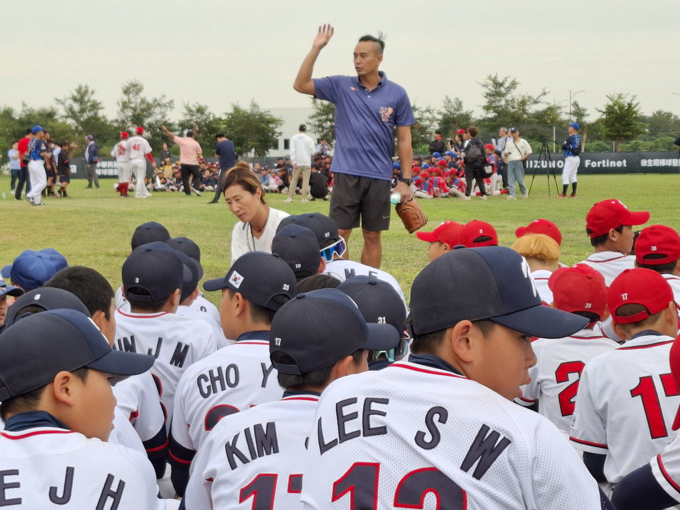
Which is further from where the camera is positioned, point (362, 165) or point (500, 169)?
point (500, 169)

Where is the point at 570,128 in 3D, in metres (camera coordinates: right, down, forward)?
(6.30, -3.45, 19.77)

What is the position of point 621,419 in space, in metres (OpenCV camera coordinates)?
(1.09, 0.64, 2.81)

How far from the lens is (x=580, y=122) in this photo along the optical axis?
195 ft

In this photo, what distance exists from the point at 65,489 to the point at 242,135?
2276 inches

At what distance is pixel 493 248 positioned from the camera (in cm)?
188

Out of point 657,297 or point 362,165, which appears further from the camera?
point 362,165

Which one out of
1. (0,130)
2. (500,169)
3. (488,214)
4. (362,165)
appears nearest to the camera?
(362,165)

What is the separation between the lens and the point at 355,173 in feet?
23.0

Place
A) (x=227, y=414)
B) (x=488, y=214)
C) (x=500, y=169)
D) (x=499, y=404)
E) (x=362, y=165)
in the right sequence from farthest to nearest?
(x=500, y=169), (x=488, y=214), (x=362, y=165), (x=227, y=414), (x=499, y=404)

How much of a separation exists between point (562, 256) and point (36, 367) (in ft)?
24.2

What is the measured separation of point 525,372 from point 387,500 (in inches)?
19.7

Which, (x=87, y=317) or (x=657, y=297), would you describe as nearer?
(x=87, y=317)

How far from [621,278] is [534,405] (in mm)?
779

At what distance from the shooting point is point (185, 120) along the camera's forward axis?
58500 millimetres

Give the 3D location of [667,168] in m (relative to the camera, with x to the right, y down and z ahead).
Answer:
(16.37, -4.31, 36.19)

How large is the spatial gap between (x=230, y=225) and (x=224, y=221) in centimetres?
74

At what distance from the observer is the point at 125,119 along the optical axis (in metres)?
60.7

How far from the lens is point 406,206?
7.30 meters

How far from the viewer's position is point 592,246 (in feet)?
30.9

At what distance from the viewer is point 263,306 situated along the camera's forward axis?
329 cm

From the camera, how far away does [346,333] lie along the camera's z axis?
2.34 metres

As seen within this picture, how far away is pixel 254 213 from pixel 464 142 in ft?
52.7
